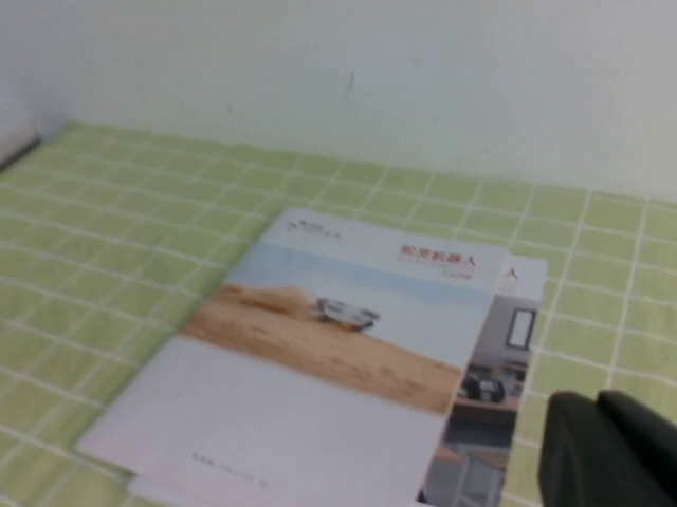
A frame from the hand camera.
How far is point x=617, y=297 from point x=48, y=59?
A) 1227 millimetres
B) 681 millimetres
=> B)
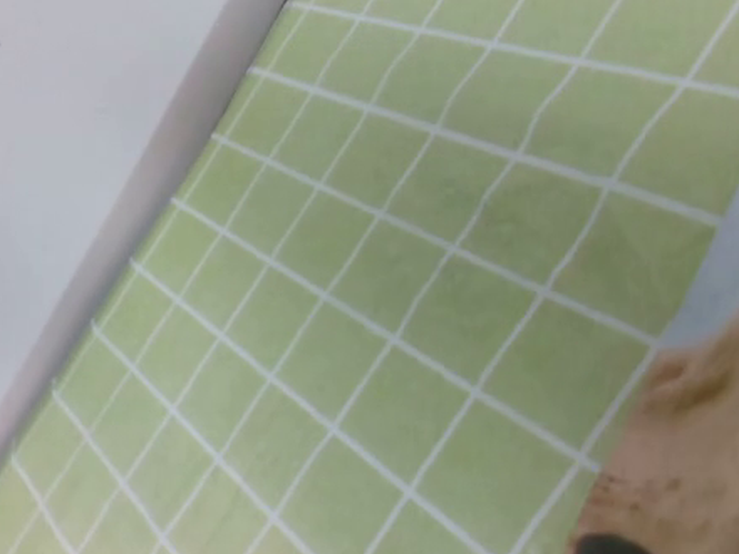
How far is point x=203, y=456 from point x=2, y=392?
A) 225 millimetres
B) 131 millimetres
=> A)
